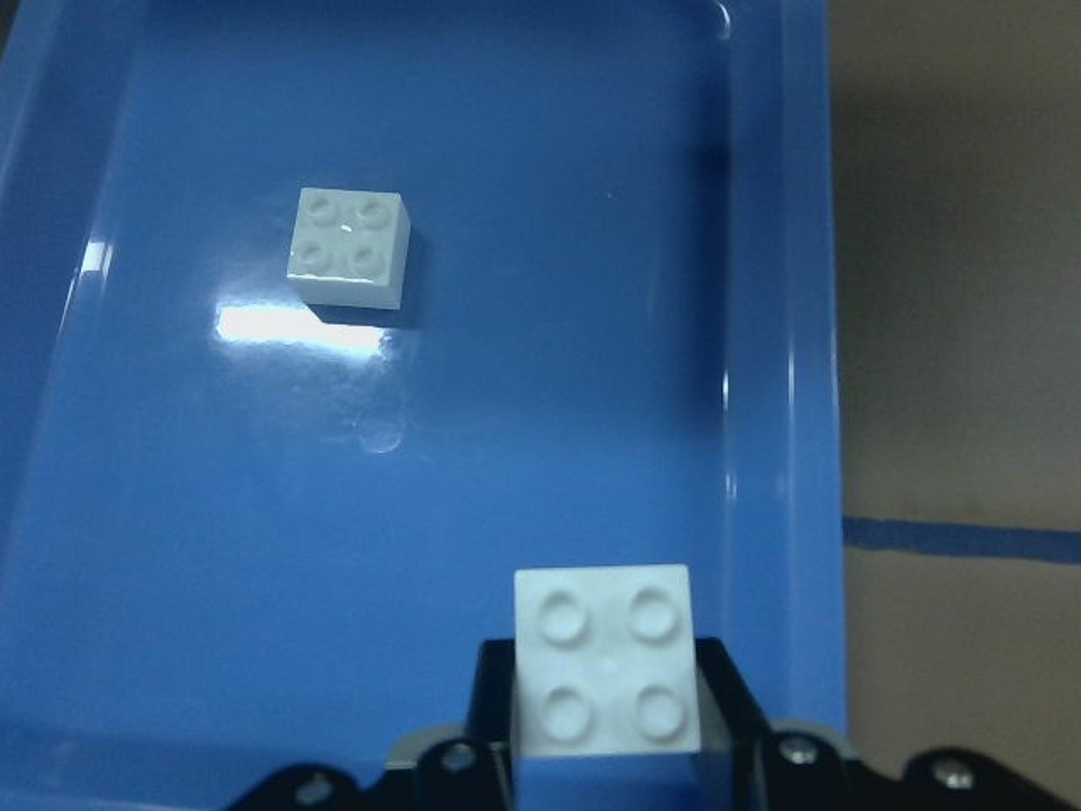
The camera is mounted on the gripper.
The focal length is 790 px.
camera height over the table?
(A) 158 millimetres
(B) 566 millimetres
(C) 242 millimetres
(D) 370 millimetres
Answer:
(C)
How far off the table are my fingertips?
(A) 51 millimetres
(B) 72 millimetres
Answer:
(B)
